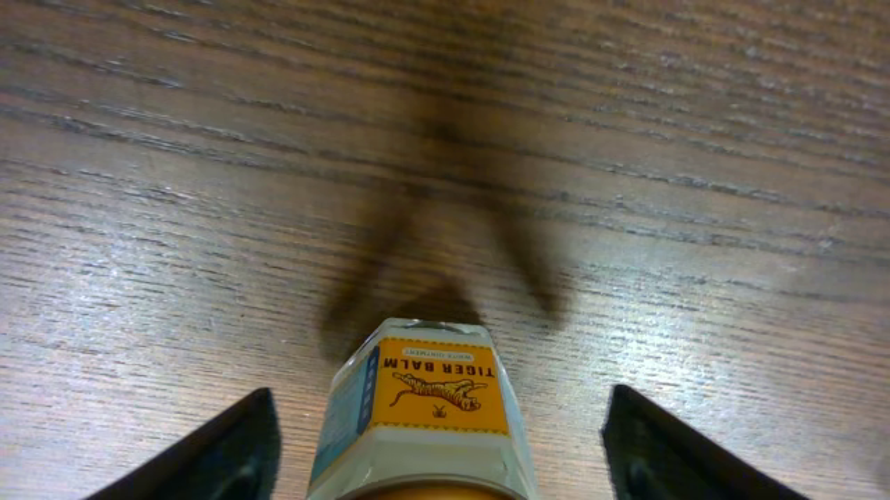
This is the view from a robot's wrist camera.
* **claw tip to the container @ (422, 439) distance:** 0.024 m
